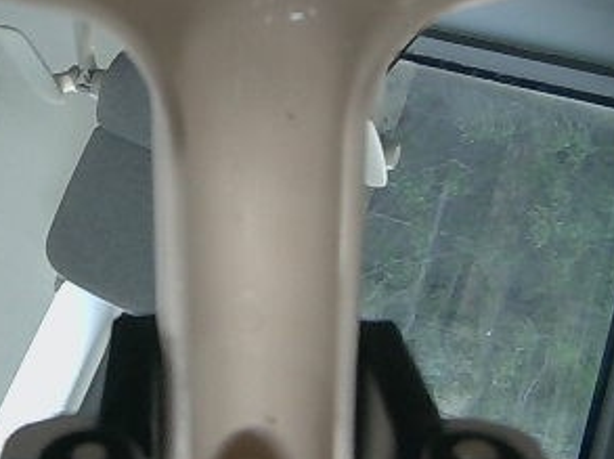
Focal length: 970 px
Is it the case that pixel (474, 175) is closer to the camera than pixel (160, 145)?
No.
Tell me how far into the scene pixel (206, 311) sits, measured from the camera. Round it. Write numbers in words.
Fourteen centimetres.
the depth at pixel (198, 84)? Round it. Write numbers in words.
Fourteen centimetres.
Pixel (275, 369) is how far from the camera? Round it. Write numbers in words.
Fourteen centimetres.
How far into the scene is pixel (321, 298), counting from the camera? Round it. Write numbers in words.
Fourteen centimetres.
